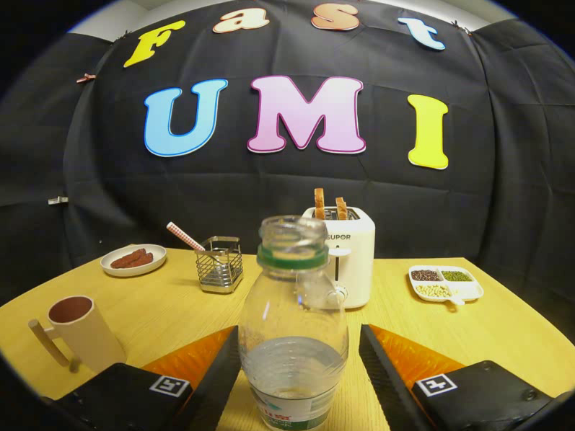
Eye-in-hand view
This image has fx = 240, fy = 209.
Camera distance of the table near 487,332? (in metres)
about 0.211 meters
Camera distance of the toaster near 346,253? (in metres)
about 0.312 meters
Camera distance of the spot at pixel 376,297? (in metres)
about 0.375 meters
